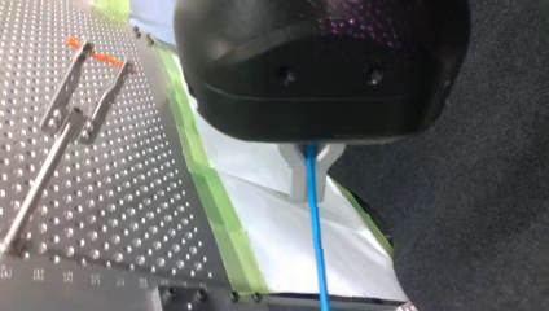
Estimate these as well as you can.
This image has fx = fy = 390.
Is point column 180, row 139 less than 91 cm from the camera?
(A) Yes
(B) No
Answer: A
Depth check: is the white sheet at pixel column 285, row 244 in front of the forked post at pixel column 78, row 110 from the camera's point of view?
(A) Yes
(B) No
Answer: B
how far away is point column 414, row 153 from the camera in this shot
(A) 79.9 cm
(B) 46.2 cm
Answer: A
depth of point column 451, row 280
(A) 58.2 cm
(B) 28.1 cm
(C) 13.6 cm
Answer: A
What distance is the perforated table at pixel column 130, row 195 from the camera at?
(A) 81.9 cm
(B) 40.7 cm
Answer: B
